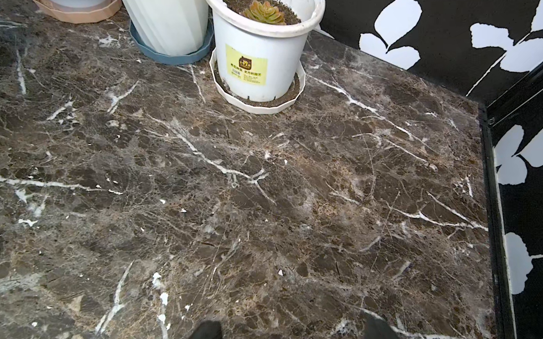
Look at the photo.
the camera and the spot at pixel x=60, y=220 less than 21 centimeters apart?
no
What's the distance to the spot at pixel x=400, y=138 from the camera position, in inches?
18.9 inches
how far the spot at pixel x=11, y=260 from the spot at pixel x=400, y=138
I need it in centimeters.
57.1 centimeters
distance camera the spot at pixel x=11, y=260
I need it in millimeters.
302 millimeters
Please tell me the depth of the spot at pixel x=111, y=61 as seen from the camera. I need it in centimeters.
44.8 centimeters
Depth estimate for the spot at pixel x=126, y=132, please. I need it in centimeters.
39.5 centimeters
